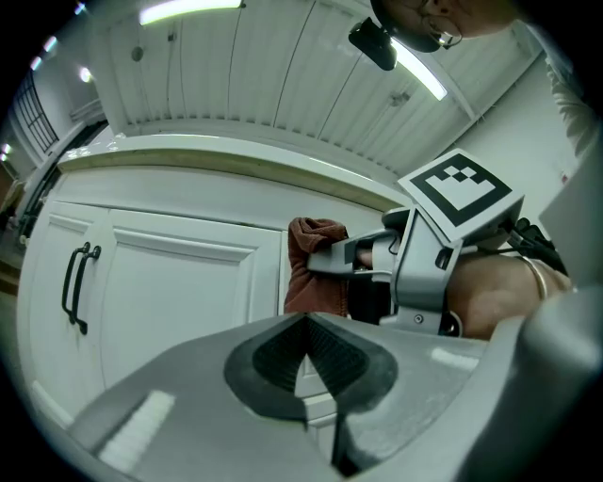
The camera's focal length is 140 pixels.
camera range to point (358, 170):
210 cm
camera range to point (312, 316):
10 cm
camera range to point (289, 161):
22 cm
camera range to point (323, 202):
26 cm
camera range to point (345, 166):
205 cm
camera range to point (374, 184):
28 cm
